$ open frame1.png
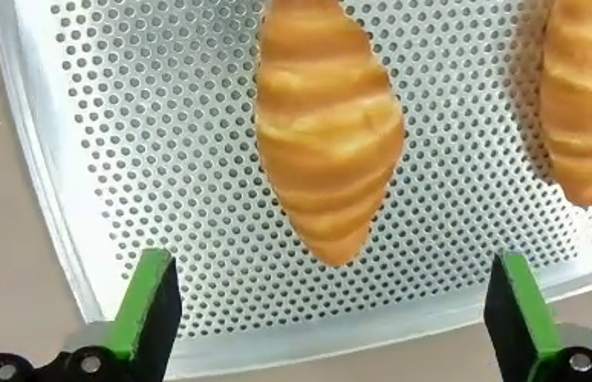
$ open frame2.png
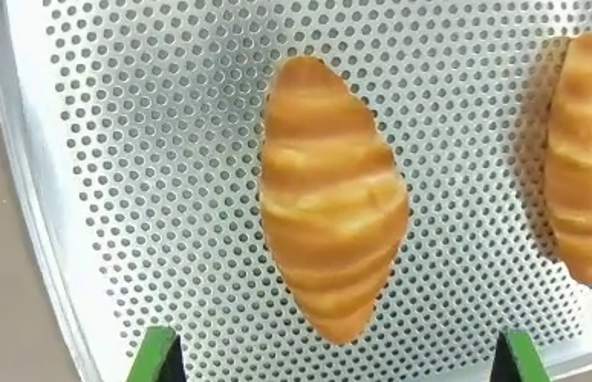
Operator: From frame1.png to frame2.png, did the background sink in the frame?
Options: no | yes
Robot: yes
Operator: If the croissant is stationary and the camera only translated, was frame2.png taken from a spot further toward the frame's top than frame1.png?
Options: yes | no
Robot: yes
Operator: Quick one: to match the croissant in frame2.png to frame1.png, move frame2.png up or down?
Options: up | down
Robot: up
